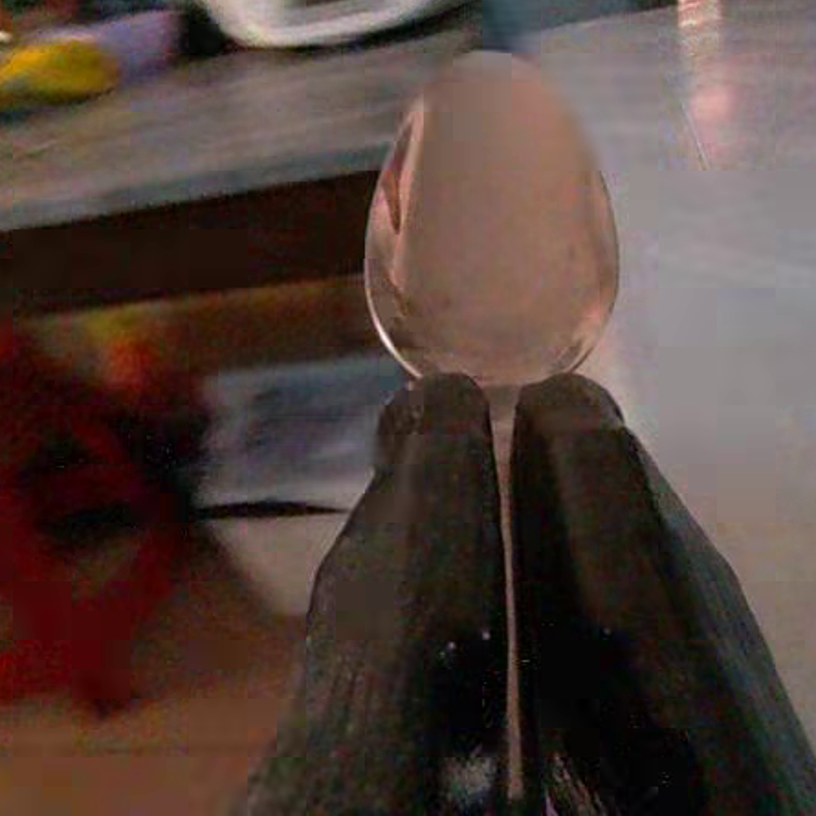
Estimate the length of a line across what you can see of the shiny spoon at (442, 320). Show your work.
Real span: about 3.9 cm
Edge pixels: (369, 297), (579, 363)
Apparent span = sqrt((579 - 369)^2 + (363 - 297)^2) = 220 px
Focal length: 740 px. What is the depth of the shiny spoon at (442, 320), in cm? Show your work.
Depth = focal length * real span / apparent span = 740 * 3.9 / 220 = 13.1 cm
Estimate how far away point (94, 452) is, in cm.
105.6
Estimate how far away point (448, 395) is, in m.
0.092
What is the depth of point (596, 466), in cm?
7.1
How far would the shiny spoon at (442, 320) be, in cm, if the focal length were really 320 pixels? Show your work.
Depth = focal length * real span / apparent span = 320 * 3.9 / 220 = 5.7 cm
